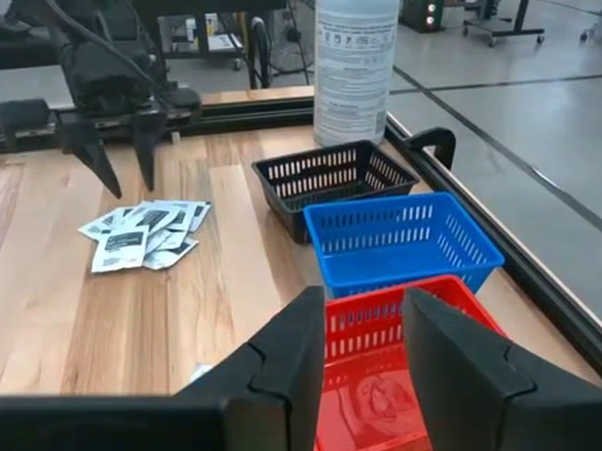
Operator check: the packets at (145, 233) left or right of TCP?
left
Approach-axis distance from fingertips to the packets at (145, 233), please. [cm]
33.9
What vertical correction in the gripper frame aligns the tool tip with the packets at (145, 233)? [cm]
11.4 down
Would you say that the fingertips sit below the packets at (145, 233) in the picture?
yes
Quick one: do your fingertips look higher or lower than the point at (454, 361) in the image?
higher
